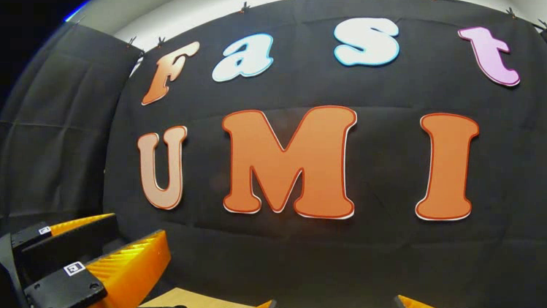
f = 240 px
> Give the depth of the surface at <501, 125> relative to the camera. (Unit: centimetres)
It's about 41.2 cm away.
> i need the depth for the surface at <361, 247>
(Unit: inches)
Close to 20.1 in.
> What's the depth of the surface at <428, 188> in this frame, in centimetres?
Somewhere near 46.4 cm.
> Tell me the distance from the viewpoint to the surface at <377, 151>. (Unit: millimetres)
Close to 516 mm.
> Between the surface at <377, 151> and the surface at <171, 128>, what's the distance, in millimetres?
645 mm
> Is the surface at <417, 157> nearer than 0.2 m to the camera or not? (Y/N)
N
